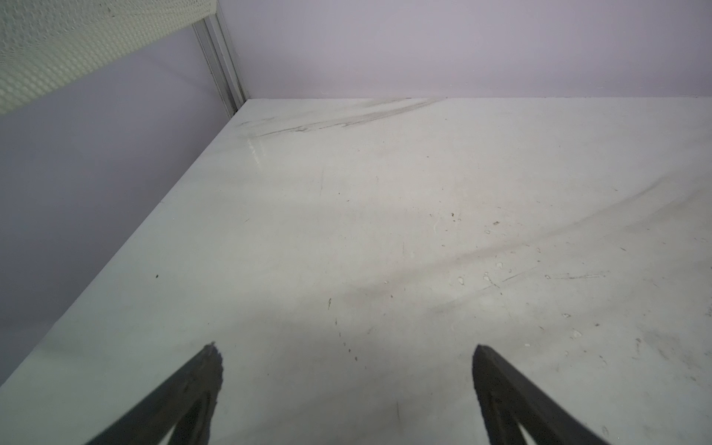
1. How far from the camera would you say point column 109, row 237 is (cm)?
24.4cm.
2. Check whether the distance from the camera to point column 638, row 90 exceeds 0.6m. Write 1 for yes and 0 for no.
0
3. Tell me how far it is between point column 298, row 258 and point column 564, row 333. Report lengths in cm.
18.6cm.
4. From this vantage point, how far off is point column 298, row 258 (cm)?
20.6cm.
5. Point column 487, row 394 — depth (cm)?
8.7cm.
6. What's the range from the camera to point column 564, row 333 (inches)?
6.1in.
